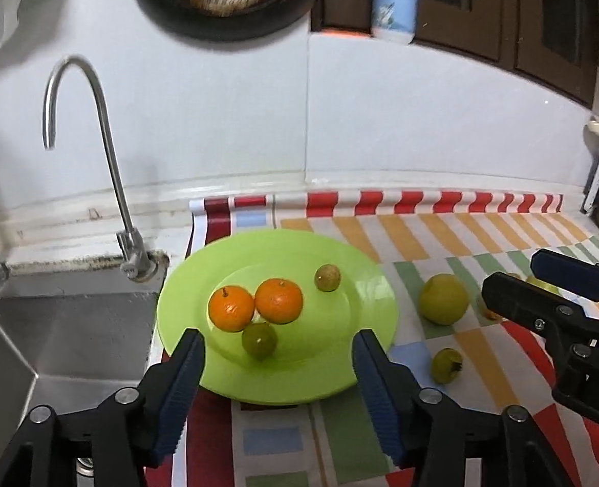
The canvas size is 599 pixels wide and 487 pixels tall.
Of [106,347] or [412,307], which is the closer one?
[412,307]

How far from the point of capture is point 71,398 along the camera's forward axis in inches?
14.61

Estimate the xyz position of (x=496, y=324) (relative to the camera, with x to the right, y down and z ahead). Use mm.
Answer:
(212, 83, 279)

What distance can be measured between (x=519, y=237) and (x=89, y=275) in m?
0.643

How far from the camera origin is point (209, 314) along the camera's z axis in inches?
9.91

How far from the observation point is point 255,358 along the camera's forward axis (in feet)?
0.779

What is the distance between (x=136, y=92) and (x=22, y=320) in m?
0.360

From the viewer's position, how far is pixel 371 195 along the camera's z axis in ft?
1.401

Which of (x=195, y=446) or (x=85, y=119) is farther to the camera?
(x=85, y=119)

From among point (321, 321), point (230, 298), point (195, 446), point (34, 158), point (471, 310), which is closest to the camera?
point (195, 446)

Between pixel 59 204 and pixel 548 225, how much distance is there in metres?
0.846

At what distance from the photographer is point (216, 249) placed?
0.338 m

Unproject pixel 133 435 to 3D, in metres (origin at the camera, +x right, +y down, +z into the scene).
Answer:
(-0.041, 0.048, 0.060)

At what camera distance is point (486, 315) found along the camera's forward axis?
287 mm

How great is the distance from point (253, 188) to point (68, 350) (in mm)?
374

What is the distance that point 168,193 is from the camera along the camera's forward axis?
39.7 cm

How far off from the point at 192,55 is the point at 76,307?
33.9cm

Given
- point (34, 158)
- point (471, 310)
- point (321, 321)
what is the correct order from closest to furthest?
1. point (321, 321)
2. point (471, 310)
3. point (34, 158)

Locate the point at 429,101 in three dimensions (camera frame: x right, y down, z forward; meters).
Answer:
(0.186, -0.201, 0.386)

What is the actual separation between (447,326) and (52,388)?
60.3 centimetres

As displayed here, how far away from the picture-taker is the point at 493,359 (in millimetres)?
244

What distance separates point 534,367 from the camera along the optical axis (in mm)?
231

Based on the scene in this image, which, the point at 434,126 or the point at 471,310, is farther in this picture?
the point at 434,126
